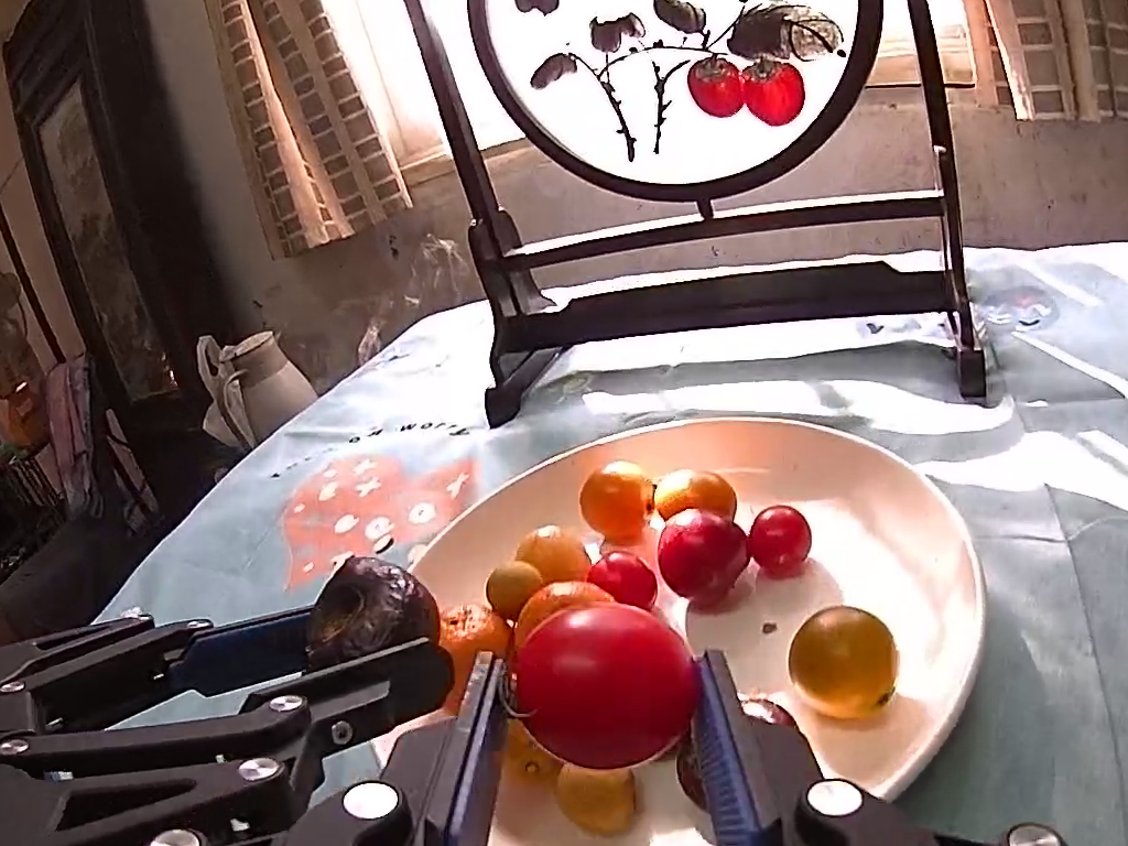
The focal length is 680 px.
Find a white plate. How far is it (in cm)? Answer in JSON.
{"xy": [891, 554], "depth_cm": 27.9}
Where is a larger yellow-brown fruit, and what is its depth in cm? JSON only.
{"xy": [843, 659], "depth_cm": 21.1}
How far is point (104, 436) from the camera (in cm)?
160.5
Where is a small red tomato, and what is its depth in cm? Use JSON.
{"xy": [781, 530], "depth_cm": 28.6}
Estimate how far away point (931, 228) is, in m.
0.92
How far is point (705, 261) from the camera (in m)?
1.10
